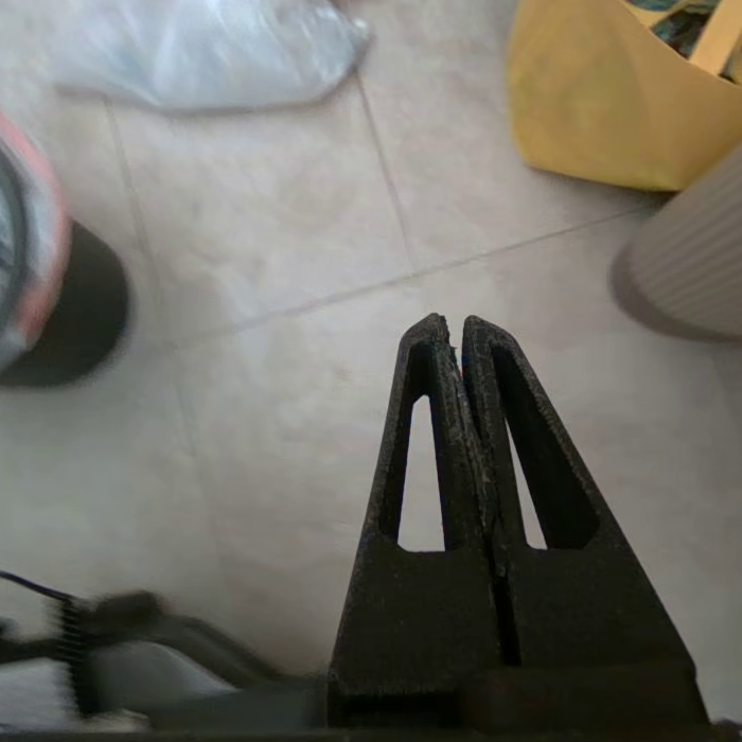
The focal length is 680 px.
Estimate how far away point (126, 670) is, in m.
0.523
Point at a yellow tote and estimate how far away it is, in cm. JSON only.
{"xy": [631, 116], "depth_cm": 63.9}
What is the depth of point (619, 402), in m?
0.787
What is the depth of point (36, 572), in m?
0.779
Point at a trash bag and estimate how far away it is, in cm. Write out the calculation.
Pixel: (183, 47)
Opposite edges: (56, 46), (364, 46)
Apparent size = 364 - 56 = 308 px
Physical size: about 34.5 cm
Depth = focal length * physical size / apparent size = 680 * 34.5 / 308 = 76.2 cm
